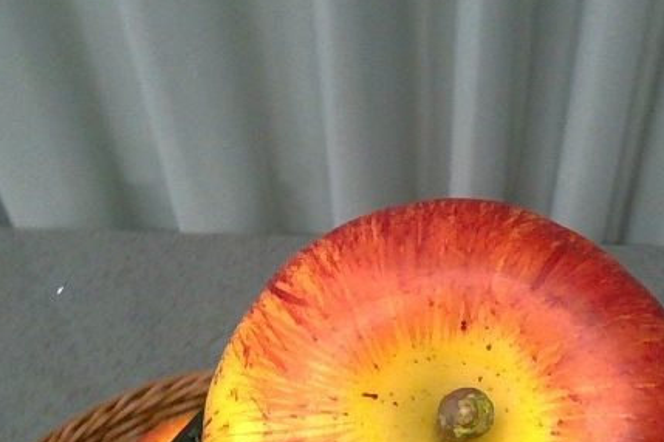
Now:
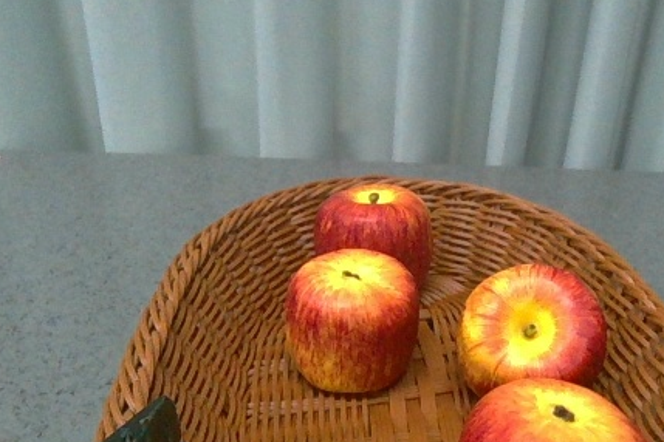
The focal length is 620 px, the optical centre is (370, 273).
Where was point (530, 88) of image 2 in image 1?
[499, 150]
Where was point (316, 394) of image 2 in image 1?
out of view
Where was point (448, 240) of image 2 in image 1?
out of view
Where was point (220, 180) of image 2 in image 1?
[123, 273]
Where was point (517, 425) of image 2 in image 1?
out of view
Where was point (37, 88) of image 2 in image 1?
out of view
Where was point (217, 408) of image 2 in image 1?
out of view
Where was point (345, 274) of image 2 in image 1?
out of view
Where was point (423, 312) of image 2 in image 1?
out of view
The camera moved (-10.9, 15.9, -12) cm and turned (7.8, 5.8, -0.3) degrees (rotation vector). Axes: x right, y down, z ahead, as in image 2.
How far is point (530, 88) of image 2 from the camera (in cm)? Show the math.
Match in image 1: (499, 150)
Lens distortion: small
Corrected for the turn = (499, 150) rotated by (-7.8, -5.8, 0.3) degrees = (433, 238)
Parallax in y = 238 − 88 = 150 px
Pixels from centre = 238 − 273 = -35 px
Depth = (focal length × move down − pixels from centre × move ahead) / parallax = (620 × 15.9 − (-35) × (-12)) / 150 = (9858 − 420) / 150 = 9438 / 150 = 62.9 cm
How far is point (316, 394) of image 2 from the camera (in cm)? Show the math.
Match in image 1: out of view, so can't triangulate
Depth ≈ 31.1 cm
